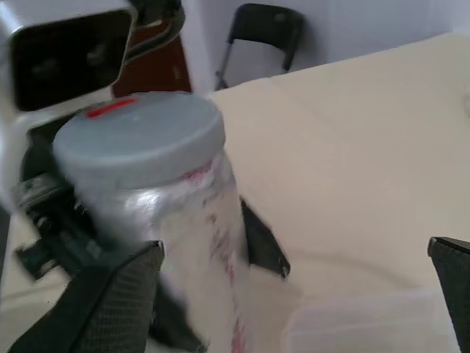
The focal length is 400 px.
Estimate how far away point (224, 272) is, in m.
0.140
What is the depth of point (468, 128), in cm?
49.5
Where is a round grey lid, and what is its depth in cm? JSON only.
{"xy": [140, 140], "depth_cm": 11.6}
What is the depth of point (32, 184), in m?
0.147
